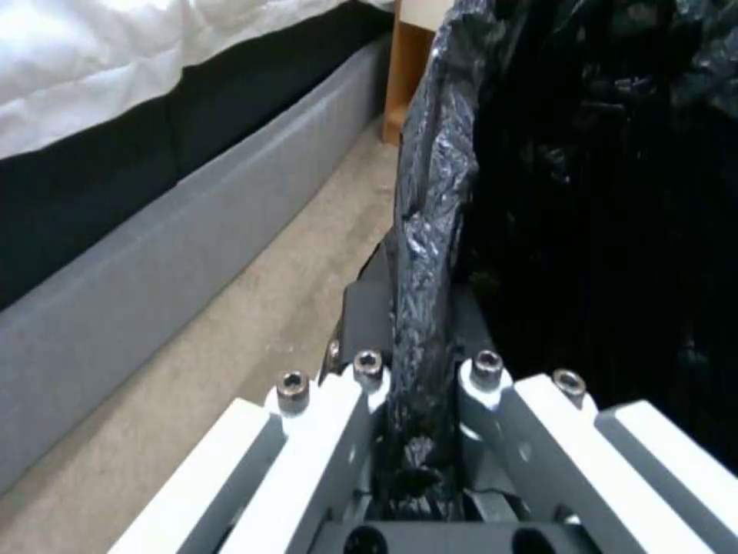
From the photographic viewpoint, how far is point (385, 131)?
46.28 inches

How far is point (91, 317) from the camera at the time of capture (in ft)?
1.63

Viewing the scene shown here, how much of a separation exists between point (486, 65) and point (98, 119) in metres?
0.46

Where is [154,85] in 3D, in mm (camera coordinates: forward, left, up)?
(462, 266, 175)

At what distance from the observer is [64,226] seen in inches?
17.65

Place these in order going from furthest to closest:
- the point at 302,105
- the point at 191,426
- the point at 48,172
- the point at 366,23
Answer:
the point at 366,23 > the point at 302,105 > the point at 191,426 > the point at 48,172

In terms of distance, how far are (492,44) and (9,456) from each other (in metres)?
0.62

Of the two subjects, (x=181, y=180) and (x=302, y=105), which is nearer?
(x=181, y=180)

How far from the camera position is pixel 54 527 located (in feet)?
1.50

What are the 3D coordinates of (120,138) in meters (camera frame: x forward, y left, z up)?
(0.486, 0.325, 0.133)

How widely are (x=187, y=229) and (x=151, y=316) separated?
11.7 centimetres

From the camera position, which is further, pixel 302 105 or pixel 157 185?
pixel 302 105

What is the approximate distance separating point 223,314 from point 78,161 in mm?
306

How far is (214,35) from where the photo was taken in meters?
0.54

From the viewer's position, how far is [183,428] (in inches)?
21.80

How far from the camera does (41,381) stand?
1.512 feet

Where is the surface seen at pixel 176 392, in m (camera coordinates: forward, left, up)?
(0.587, 0.303, -0.140)

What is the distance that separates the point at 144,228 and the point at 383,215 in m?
0.55

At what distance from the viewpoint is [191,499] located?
0.06 meters

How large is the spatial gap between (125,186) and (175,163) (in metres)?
0.09

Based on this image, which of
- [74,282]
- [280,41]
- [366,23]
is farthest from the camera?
[366,23]

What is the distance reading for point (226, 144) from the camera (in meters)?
0.67

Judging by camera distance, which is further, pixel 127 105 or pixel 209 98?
pixel 209 98
